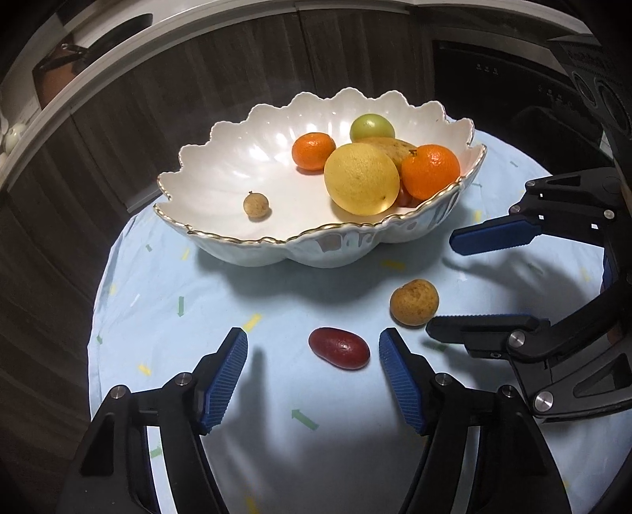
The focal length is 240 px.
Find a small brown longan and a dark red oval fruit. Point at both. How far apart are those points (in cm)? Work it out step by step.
Small brown longan: pixel (415, 300), depth ≈ 11.9 cm
Dark red oval fruit: pixel (343, 348), depth ≈ 11.7 cm
Offset in the image plane ≈ 4.5 cm
Depth offset = 11.9 - 11.7 = 0.2 cm
Total distance = √(offset in the image plane² + depth offset²) = √(4.5² + 0.2²) = 4.5 cm
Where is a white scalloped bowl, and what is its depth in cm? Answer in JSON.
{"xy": [247, 155], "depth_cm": 26.2}
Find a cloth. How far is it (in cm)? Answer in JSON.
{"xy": [168, 302], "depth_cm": 16.8}
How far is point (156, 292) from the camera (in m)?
0.178
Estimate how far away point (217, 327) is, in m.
0.149
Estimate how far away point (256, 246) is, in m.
0.112
